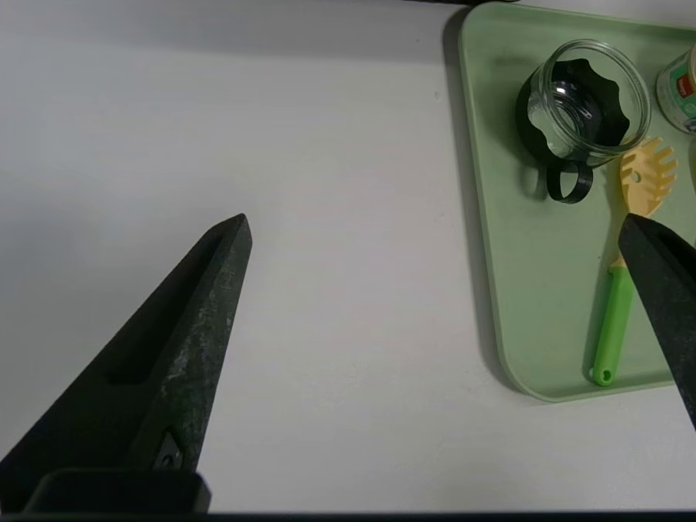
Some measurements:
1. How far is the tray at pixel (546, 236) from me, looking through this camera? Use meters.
0.323
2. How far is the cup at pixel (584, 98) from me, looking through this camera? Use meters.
0.331
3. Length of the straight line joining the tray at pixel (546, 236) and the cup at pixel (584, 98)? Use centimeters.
9.7
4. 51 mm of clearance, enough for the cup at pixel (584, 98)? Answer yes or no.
No.
